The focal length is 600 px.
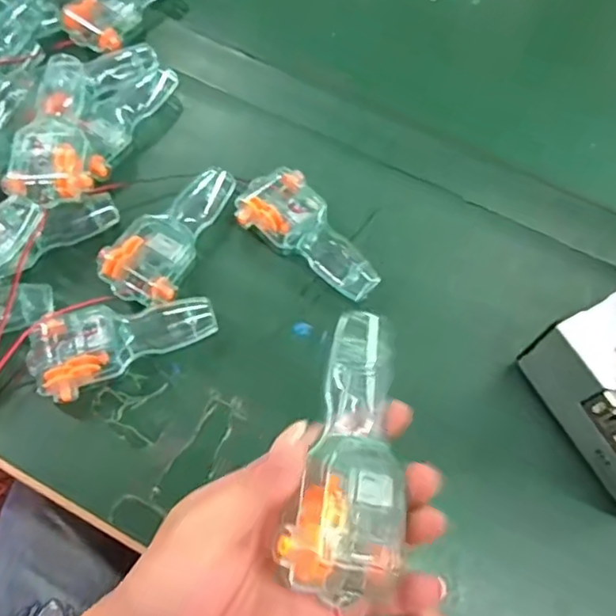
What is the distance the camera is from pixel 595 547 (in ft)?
1.270

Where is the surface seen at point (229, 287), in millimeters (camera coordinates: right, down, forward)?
(-60, -15, 451)

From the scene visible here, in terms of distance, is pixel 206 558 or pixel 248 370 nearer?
pixel 206 558

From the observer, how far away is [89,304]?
41.4cm

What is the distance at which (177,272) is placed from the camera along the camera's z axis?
1.438ft

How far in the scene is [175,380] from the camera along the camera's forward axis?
41.9 centimetres

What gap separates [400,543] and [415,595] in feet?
0.070

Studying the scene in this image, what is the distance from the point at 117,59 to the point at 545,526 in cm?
49.2

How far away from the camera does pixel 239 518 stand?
24.5cm

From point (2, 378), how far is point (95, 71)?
267 millimetres

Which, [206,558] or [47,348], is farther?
[47,348]

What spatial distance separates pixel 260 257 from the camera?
1.527 ft

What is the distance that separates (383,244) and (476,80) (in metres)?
0.959

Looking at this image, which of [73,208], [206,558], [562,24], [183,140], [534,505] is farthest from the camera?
[562,24]

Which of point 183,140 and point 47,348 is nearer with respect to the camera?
point 47,348

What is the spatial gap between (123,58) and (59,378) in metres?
0.284

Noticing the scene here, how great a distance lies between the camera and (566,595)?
14.78 inches

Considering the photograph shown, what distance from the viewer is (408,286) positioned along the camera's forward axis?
474 millimetres

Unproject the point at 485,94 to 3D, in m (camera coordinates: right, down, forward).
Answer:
(0.386, -0.463, 1.294)

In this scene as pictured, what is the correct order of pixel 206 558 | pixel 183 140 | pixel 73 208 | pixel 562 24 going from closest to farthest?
pixel 206 558
pixel 73 208
pixel 183 140
pixel 562 24

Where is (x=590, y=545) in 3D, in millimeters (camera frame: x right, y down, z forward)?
(183, 155, 387)

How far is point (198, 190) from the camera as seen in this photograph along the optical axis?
18.45 inches

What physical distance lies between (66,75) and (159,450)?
0.976 feet
